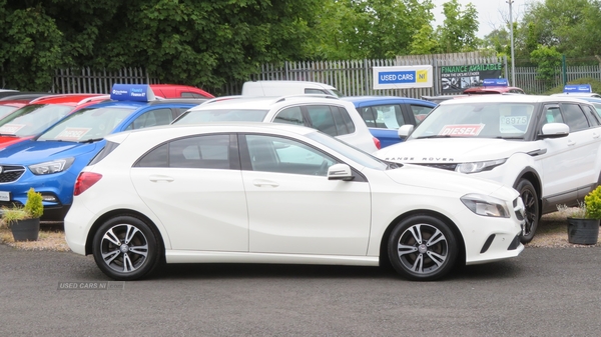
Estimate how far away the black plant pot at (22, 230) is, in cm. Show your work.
Edges: (9, 226), (39, 226)
True size ≈ 36.4 cm
Size in pixels = 39 - 9 = 30 px
Focal length ≈ 920 px
Distance = focal length · true size / size in pixels = 920 · 36.4 / 30 = 1116.3 cm
